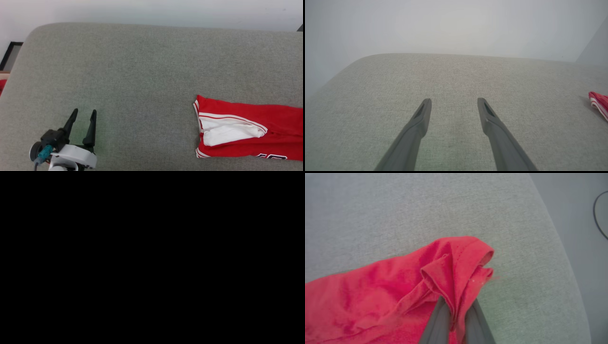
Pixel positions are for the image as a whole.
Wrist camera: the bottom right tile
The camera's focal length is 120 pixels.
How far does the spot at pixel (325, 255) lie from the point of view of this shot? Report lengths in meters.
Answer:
0.16 m.
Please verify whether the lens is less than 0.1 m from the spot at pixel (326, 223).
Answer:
No.
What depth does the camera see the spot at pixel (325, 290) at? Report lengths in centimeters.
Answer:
15 cm.
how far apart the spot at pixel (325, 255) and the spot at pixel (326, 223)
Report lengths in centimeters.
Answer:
5 cm.
